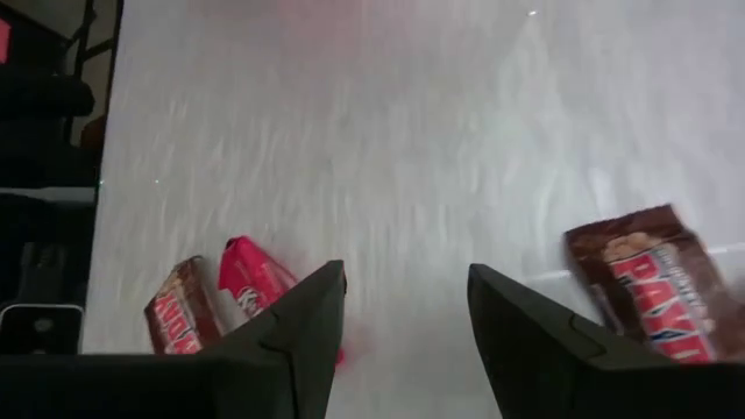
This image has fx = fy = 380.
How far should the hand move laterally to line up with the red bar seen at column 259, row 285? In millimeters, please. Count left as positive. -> +66
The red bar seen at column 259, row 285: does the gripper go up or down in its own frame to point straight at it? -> down
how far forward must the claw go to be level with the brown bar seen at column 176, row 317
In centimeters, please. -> 6.3
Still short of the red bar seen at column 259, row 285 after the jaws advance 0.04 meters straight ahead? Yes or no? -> Yes
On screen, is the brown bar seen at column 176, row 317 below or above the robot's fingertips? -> Below
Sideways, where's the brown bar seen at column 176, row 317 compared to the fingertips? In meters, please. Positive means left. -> +0.111
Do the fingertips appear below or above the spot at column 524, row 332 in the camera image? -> Above
